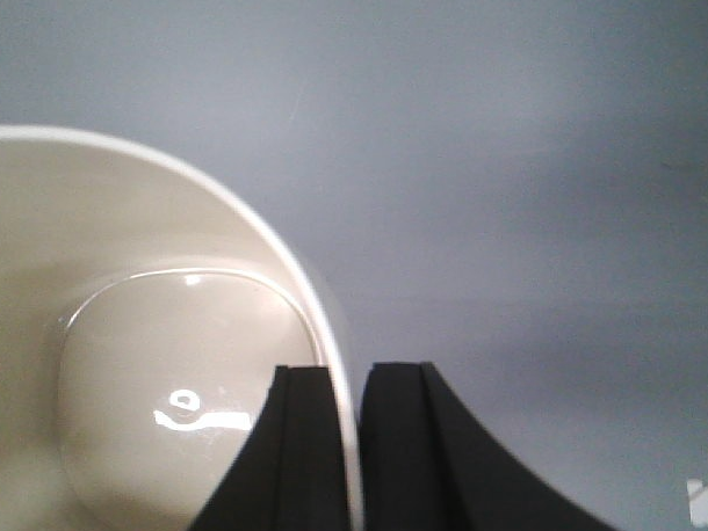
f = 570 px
Does point <695, 311> or the white bin seen at <157, 363> sit farther from the camera?
point <695, 311>

Please tell me the depth of point <347, 151> as seen from the camera. I need it in mm. Number only.
1142

i need the depth for point <667, 194>
I need it in mm. Number only.
1092

Between the white bin seen at <157, 363> and point <695, 311>, how far is it? I need it in mm. Number only.
1097

Given point <300, 73> and point <62, 449>, return the one closer to the camera.
point <62, 449>

